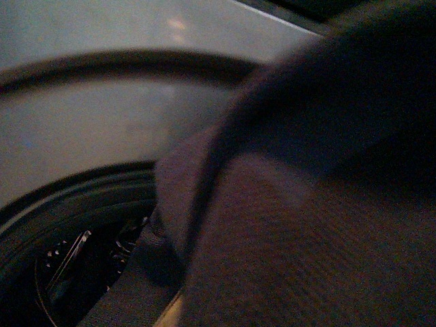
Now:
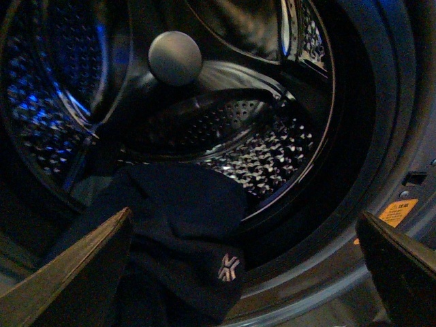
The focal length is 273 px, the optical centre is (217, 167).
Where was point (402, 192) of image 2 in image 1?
out of view
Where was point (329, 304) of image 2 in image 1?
out of view
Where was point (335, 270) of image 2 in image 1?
out of view
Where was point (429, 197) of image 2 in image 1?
out of view
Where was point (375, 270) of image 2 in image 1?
on the gripper
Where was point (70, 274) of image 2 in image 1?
on the gripper
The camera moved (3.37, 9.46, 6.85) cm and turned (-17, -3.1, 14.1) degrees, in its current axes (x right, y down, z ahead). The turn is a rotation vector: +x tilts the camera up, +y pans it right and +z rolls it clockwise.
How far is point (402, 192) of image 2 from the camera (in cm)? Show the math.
In image 1: out of view, so can't triangulate
Depth ≈ 24.8 cm
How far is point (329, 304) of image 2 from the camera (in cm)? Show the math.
In image 1: out of view, so can't triangulate
Depth ≈ 35.2 cm
